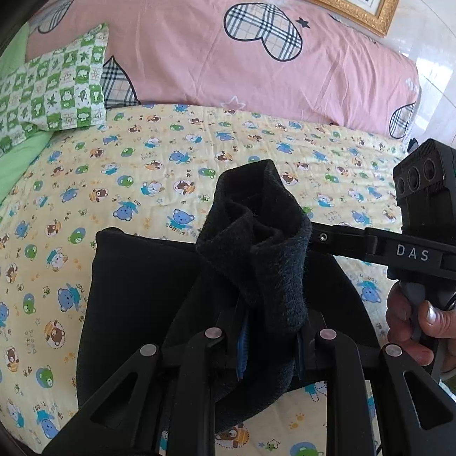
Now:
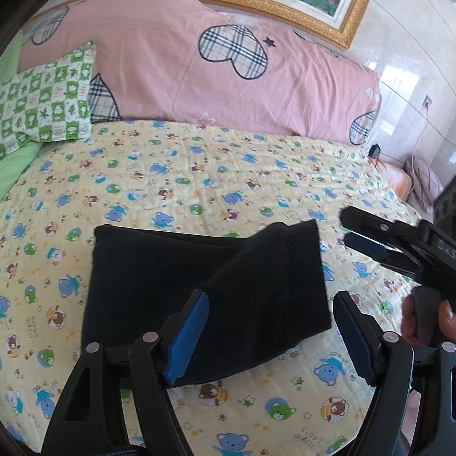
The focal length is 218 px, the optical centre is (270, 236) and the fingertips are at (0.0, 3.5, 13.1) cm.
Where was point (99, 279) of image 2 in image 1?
[98, 295]
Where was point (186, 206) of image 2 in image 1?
[209, 202]
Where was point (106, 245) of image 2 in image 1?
[105, 256]
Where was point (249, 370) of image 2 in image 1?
[277, 411]
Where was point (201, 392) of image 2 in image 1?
[218, 433]
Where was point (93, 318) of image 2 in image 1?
[91, 339]
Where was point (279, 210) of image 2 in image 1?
[320, 210]
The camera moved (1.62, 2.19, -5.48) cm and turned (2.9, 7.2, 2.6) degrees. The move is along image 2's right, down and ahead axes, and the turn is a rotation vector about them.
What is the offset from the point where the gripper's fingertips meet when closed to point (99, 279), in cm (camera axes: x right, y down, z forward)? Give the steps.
In image 1: (98, 295)
Lens distortion: noticeable, but triangulation still works here
With the camera's turn undone = (98, 295) rotated by (-2.9, -7.2, -2.6) degrees = (48, 324)
Shift in x = 48 − 99 = -51 px
Pixels from centre = 48 − 270 = -222 px
Depth = (focal length × move right − pixels from centre × move ahead) ÷ shift = (218 × 1.62 − (-222) × (-5.48)) ÷ (-51) = (353.16 − 1216.56) ÷ (-51) = -863.4 ÷ (-51) = 16.9 cm
Right of the camera ≈ -17.6 cm
Down from the camera ≈ 4.5 cm
Offset = (right, down, depth) − fingertips = (-17.6, 4.5, 16.9) − (0.0, 3.5, 13.1) = (-17.6, 1.0, 3.8) cm
Between the fingers? no
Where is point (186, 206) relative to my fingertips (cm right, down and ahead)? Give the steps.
In image 1: (209, 202)
Lens distortion: small
With the camera's turn undone = (209, 202) rotated by (-2.9, -7.2, -2.6) degrees = (177, 215)
Shift in x = 177 − 186 = -9 px, too small to triangulate
Estimated depth ≈ 33.7 cm
Right of the camera ≈ -13.9 cm
Down from the camera ≈ -5.0 cm
Offset = (right, down, depth) − fingertips = (-13.9, -5.0, 33.7) − (0.0, 3.5, 13.1) = (-13.9, -8.5, 20.6) cm
Between the fingers? no
